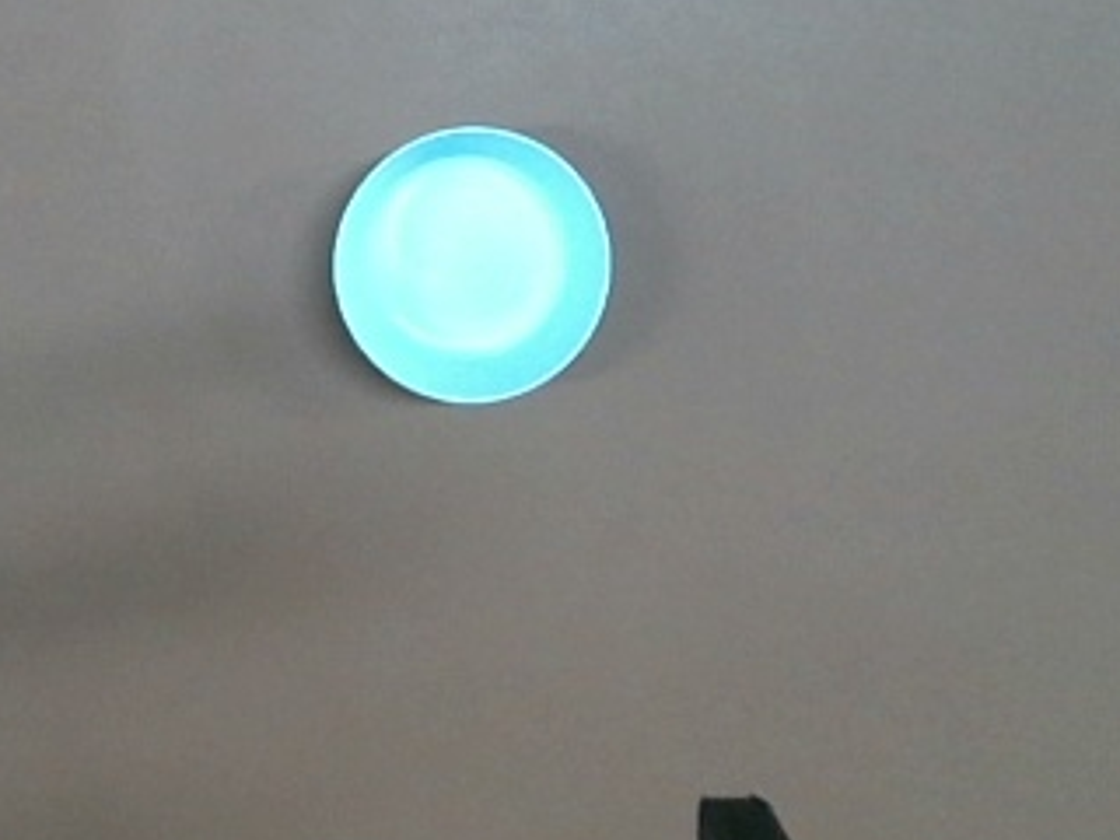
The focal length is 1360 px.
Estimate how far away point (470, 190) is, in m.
0.625
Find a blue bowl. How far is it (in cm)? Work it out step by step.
Pixel: (470, 239)
Edges: (373, 363), (569, 167)
Span in the image = sqrt((569 - 373)**2 + (363 - 167)**2) = 277 px
Real span ~ 12.4 cm
Depth = focal length * real span / span in the image = 1360 * 12.4 / 277 = 60.9 cm
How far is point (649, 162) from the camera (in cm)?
62.7
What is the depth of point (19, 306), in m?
0.636
